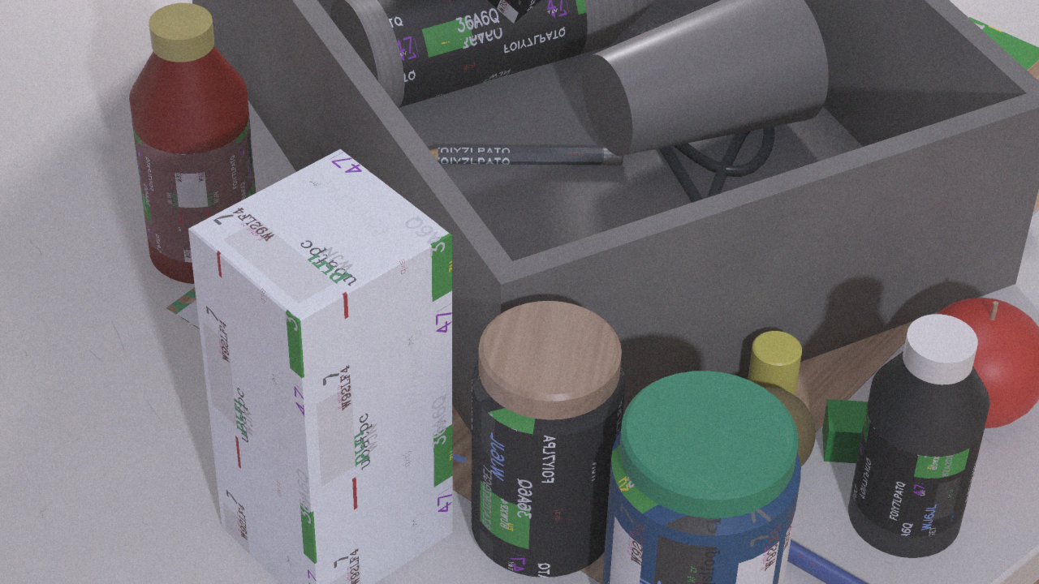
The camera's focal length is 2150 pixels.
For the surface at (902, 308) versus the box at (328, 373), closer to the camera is the box at (328, 373).
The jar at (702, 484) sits 85.2 centimetres from the camera.
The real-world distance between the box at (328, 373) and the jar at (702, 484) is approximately 15.5 centimetres.
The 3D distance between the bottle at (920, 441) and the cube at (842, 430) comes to 8.3 centimetres.
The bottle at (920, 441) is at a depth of 92.5 centimetres.
